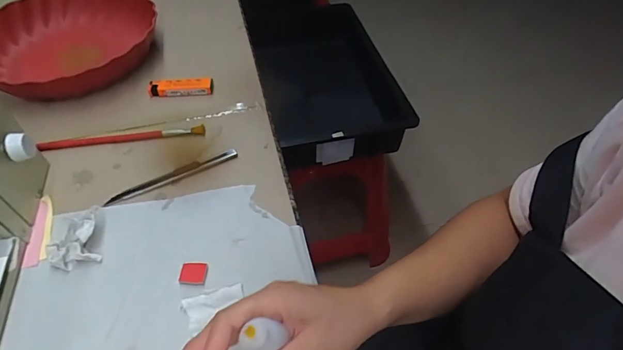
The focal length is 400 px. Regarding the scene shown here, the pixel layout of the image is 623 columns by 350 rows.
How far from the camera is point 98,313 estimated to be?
1.098 feet

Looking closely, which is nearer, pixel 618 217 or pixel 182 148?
pixel 618 217

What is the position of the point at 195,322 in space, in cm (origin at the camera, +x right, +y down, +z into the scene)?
(-9.4, 11.9, 32.2)

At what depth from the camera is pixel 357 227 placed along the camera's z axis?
1.154 meters

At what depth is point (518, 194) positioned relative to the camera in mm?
354

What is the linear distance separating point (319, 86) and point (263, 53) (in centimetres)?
16.3

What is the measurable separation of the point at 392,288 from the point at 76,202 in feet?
1.067

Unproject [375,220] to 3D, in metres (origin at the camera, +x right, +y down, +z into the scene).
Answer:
(0.188, 0.135, 1.174)

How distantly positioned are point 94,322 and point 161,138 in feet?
0.697

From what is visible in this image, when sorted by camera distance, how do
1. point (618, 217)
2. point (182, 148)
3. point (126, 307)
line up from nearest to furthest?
point (618, 217) < point (126, 307) < point (182, 148)

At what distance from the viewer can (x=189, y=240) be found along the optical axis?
372mm

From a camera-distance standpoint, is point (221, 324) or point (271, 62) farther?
point (271, 62)

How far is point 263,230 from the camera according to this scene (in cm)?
38.0

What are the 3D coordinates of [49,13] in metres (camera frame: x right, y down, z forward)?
(-0.409, -0.253, 0.622)

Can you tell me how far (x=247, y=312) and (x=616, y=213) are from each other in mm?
233

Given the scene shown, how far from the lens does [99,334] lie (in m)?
0.325

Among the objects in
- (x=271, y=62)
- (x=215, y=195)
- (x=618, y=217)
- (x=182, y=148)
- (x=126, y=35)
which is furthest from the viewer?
(x=271, y=62)

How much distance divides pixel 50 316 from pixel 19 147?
15.5cm

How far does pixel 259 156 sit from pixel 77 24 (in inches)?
16.14

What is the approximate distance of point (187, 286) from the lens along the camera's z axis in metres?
0.347

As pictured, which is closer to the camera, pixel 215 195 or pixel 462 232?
pixel 462 232

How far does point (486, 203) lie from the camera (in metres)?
0.384

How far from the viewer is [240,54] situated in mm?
688
